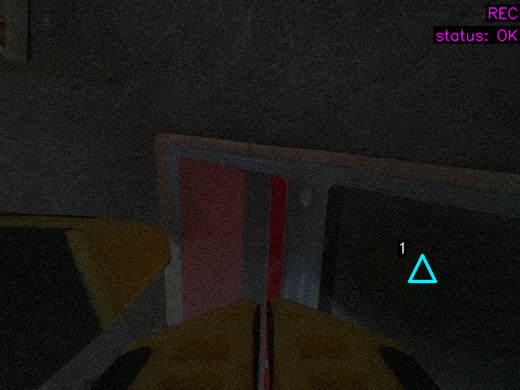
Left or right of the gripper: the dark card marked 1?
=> right
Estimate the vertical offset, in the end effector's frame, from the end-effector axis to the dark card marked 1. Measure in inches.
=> up 0.7 inches
